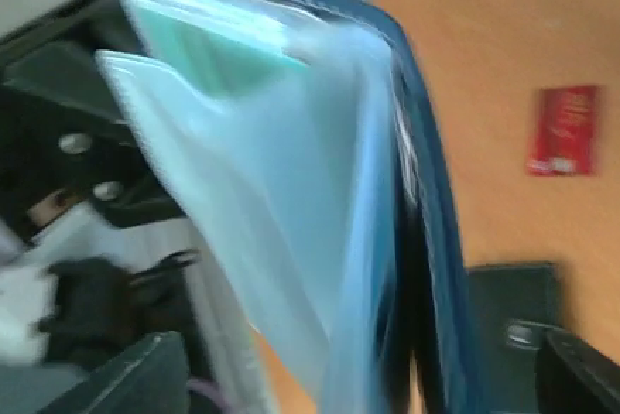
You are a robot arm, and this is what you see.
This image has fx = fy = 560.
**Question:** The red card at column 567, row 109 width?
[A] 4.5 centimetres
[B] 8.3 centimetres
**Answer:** [A]

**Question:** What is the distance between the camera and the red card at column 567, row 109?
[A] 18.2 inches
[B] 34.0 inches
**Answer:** [A]

